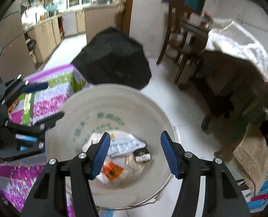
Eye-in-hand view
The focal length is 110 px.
1. What's the distance from my viewpoint to the surface at [183, 40]? Answer in centimetres. Digits only.
109.2
2. For my depth test, please say which of the white tiled floor at [170, 98] and the cream bucket at [81, 115] is the farther object.
white tiled floor
3. Let me know the depth of the surface at [63, 33]. Answer in centimetres. Digits only.
190.1
4. Looking at this photo, what's the depth of the black bag at [113, 61]? Answer in centimetres. Digits only.
91.4
5. Is it the case that the surface at [70, 161] is closer to the camera than the surface at [154, 36]?
yep
6. The surface at [68, 149] is how far from the surface at [183, 172]? Answer in centimetres. Digits only.
26.1
7. Is the surface at [68, 149] nearer the camera than the surface at [150, 34], or is it the reverse?
surface at [68, 149]
8. How far does the surface at [183, 172] lie from the point of view of this shot? Answer in centimetres. Digits only.
6.3
